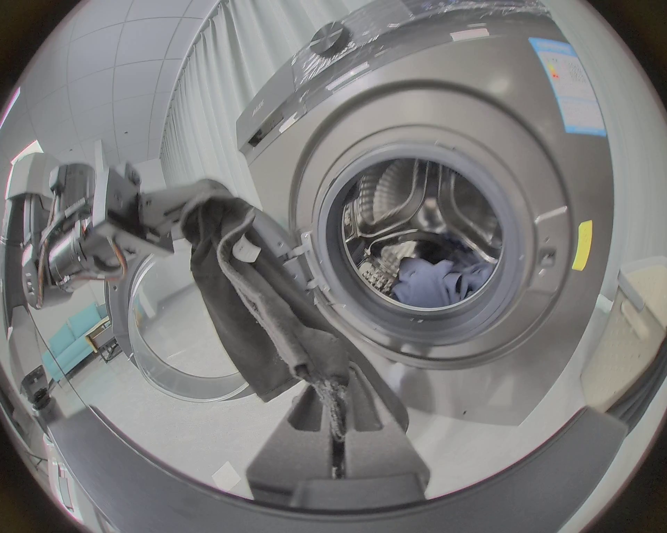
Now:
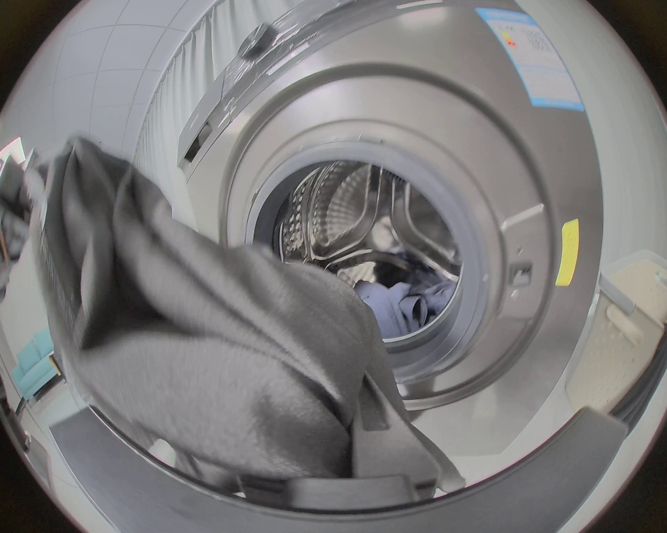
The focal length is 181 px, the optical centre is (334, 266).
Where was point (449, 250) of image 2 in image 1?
[487, 233]
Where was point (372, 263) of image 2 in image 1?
[415, 242]
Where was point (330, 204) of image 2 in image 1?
[378, 186]
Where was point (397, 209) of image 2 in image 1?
[443, 194]
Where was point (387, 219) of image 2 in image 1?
[432, 202]
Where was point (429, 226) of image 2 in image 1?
[470, 208]
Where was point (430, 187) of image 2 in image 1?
[486, 188]
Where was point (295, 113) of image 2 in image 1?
[374, 113]
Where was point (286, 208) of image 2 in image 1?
[353, 193]
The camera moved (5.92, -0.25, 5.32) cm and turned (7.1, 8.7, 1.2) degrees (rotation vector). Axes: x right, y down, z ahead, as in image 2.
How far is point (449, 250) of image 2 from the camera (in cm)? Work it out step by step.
In image 1: (487, 233)
Lens distortion: too large to triangulate
Estimated depth ≈ 40.8 cm
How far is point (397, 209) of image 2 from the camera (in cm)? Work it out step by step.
In image 1: (443, 194)
Lens distortion: too large to triangulate
Estimated depth ≈ 41.1 cm
